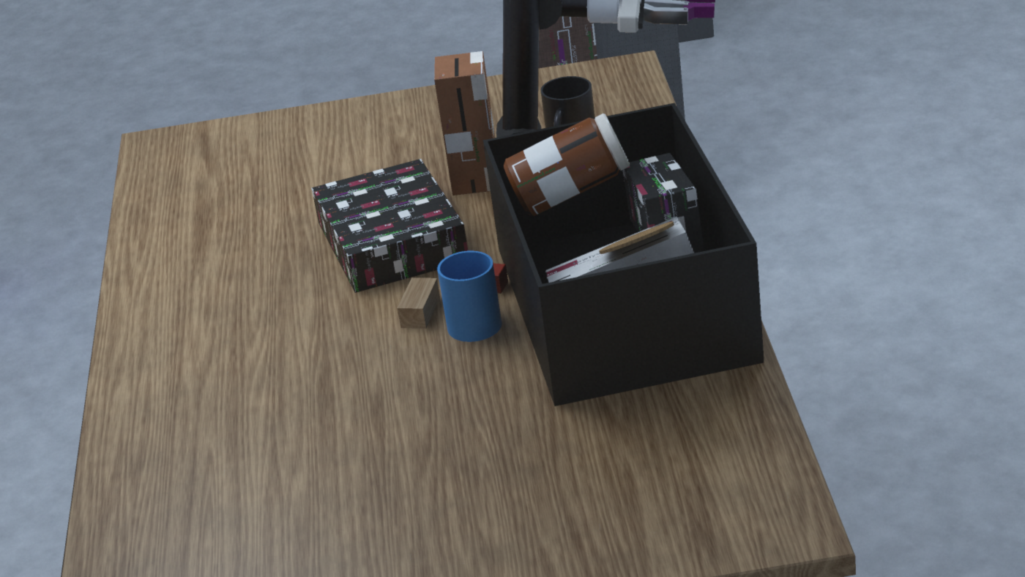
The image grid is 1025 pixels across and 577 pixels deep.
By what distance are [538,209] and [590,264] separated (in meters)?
0.144

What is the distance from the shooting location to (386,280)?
262.9 centimetres

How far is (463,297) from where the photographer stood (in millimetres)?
2456

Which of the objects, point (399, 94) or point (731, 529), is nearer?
point (731, 529)

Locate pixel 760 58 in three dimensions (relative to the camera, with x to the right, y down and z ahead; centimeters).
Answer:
(61.2, -56.7, 485.4)

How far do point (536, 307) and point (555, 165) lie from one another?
22.8 centimetres

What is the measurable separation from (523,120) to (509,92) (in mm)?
44

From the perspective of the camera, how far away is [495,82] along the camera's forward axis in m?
3.104

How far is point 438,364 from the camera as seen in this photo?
2457mm

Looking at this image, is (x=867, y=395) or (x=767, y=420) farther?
(x=867, y=395)

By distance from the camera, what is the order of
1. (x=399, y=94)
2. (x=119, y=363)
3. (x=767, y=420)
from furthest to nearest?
(x=399, y=94), (x=119, y=363), (x=767, y=420)

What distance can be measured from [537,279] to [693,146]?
35.3 cm

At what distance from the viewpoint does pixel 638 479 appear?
2.215 meters

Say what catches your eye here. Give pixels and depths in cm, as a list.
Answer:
- mug [469, 296]: 245.4 cm
- coaster [636, 237]: 234.8 cm

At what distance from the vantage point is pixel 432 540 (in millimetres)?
2169

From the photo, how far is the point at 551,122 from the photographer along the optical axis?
2854 mm

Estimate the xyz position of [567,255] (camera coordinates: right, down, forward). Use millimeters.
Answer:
(73, -45, 2634)

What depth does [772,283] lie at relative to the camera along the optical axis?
3.998 metres
